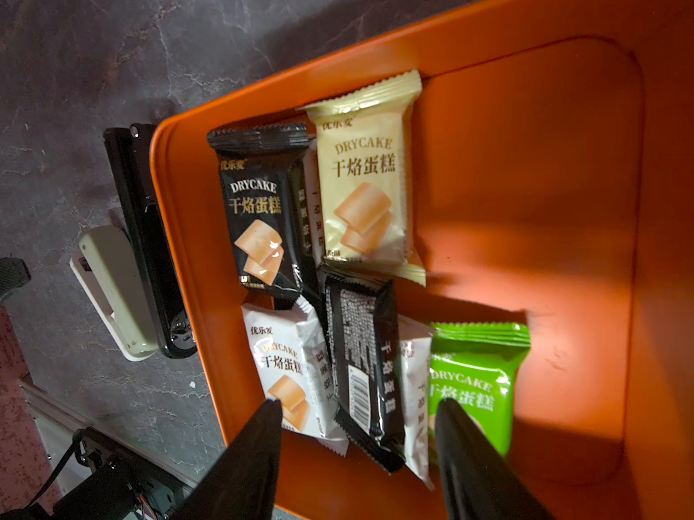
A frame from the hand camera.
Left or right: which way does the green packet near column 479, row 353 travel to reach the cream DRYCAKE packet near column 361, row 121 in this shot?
left
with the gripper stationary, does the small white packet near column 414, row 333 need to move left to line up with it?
yes
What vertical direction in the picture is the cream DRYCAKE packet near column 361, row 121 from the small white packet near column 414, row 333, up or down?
up
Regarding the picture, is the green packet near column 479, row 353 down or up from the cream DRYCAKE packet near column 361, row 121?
down
